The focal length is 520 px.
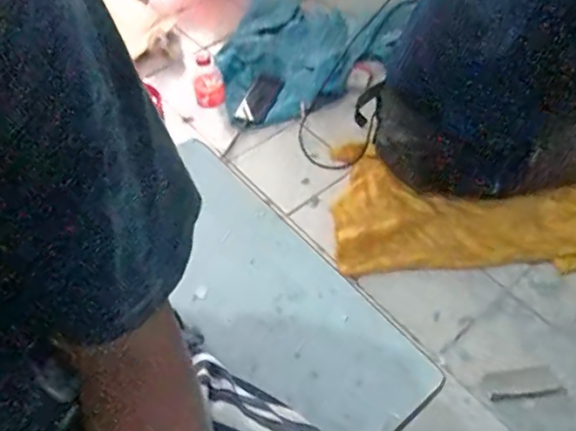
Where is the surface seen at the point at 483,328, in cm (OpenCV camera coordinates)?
(34.4, 19.9, 92.0)

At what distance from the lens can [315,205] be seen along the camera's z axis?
111.1 centimetres

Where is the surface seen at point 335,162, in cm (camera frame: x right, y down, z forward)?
(10.4, -11.6, 115.4)

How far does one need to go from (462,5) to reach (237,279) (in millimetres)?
959

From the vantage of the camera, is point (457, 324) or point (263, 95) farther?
point (263, 95)

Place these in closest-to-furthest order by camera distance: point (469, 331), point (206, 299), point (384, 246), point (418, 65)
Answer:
1. point (206, 299)
2. point (469, 331)
3. point (384, 246)
4. point (418, 65)

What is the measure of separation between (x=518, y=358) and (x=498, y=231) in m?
0.255

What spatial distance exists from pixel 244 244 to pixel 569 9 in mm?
718

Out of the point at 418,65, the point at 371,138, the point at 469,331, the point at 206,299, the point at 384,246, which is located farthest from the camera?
the point at 418,65

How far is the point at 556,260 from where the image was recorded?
0.988 meters

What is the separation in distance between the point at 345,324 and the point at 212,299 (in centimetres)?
14.6

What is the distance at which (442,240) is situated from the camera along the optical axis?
3.465 feet

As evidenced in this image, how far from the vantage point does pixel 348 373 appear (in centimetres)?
52.0

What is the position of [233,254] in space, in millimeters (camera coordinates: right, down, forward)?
(-62, 45, 599)

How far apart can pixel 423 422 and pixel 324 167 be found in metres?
0.563

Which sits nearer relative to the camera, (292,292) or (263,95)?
(292,292)

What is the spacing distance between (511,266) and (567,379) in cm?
22.1

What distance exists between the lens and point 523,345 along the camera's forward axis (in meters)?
0.892

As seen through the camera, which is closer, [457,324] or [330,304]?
[330,304]

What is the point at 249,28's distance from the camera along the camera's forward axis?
4.952ft

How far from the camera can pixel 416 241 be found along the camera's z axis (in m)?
1.021

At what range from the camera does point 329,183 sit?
3.717 ft

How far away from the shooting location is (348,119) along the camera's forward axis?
125.2cm
